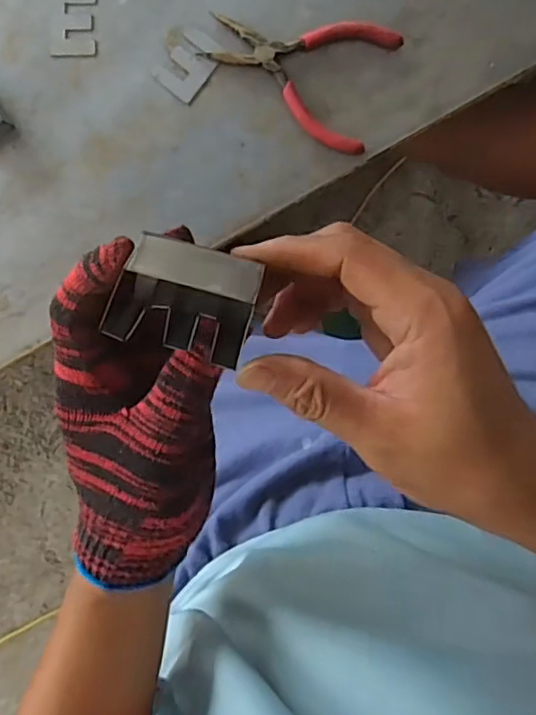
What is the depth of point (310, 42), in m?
0.479
